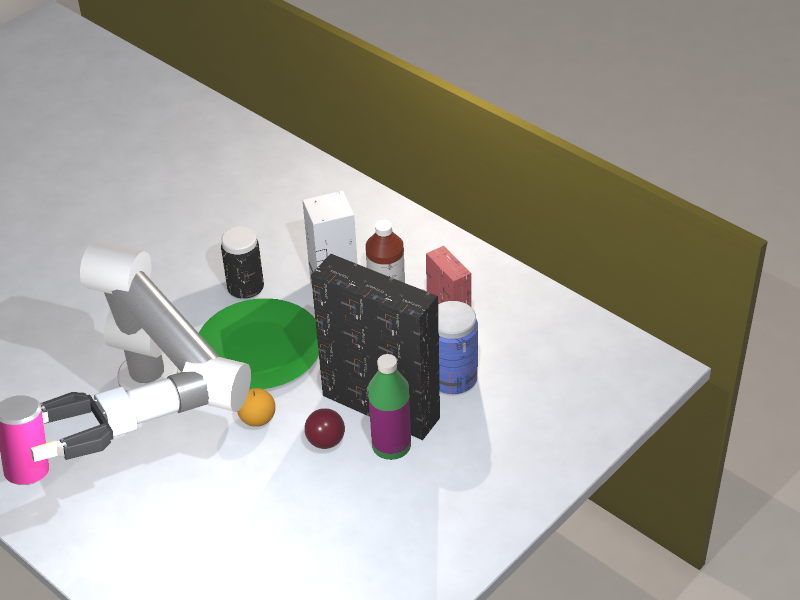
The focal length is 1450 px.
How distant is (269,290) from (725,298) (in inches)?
32.25

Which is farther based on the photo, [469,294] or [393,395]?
[469,294]

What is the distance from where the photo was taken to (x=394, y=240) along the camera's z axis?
257.3 cm

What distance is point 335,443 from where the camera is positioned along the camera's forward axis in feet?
7.770

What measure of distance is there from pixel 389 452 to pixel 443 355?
185mm

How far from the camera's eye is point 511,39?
14.500ft

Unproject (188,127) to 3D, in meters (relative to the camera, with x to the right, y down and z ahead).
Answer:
(-0.442, -0.361, 3.040)

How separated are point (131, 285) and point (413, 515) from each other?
570 millimetres

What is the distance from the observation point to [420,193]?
2962mm

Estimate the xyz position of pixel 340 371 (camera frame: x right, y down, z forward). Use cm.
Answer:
(-9.9, 11.8, 240.7)

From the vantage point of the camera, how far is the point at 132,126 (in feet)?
10.002

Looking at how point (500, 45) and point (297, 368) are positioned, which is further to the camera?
point (500, 45)

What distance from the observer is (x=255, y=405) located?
239.6 cm

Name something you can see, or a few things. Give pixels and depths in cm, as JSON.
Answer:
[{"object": "plate", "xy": [265, 339], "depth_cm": 257.8}, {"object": "can", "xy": [21, 440], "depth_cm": 208.5}]

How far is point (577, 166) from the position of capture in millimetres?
2586

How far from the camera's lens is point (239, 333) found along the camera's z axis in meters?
2.591

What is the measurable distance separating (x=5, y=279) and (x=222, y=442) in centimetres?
60.4

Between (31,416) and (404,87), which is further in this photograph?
(404,87)
